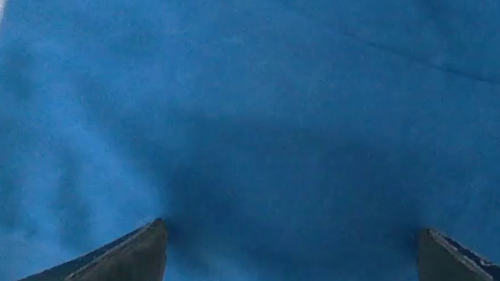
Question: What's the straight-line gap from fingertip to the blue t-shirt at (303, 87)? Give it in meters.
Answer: about 0.050 m

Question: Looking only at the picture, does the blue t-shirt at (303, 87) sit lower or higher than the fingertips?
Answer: higher

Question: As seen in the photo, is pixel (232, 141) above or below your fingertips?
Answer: above

